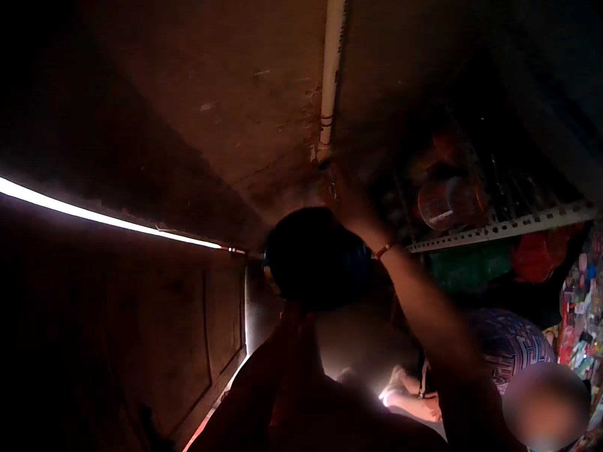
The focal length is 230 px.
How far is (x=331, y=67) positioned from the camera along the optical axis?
0.777 feet

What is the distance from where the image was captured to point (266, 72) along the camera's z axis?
0.241m

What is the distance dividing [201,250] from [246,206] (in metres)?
0.215

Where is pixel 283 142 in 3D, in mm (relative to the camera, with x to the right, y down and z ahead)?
(-38, -164, 433)

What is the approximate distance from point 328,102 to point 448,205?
34.6 cm

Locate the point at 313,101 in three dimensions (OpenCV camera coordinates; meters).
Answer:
(0.015, -0.196, 0.329)

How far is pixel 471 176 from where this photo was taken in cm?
32.6

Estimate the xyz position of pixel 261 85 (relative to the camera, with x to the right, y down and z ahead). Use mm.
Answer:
(-57, -185, 262)

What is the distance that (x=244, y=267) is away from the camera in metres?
1.284

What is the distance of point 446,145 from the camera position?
400 mm

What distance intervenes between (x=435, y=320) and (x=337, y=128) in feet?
1.241

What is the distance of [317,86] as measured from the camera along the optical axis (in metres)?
0.292

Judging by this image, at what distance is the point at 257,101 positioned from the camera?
0.292m

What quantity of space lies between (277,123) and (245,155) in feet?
0.347

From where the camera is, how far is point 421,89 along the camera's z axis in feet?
1.135

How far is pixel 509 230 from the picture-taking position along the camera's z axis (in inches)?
10.18
